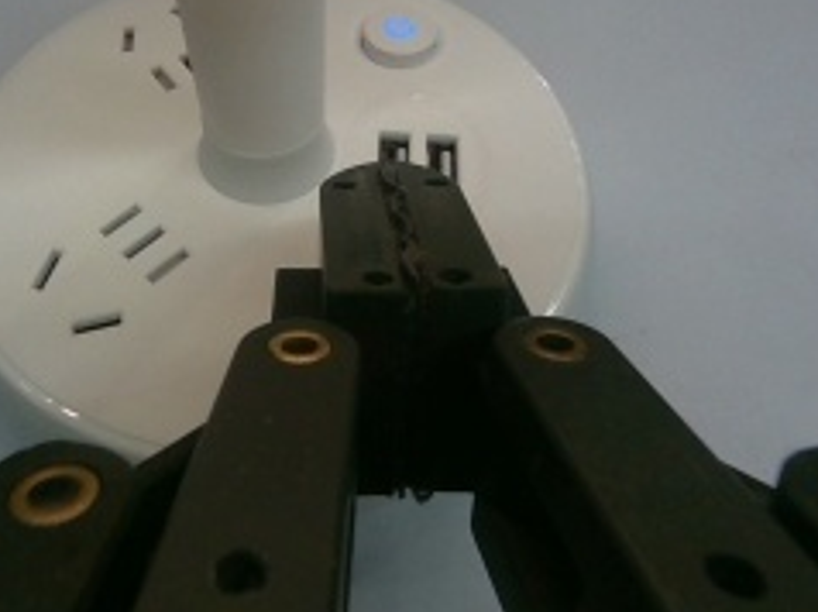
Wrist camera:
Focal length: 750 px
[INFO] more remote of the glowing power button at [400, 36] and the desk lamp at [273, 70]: The glowing power button.
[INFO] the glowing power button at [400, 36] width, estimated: 1.5 centimetres.
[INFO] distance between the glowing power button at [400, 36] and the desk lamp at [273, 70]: 5.1 centimetres.
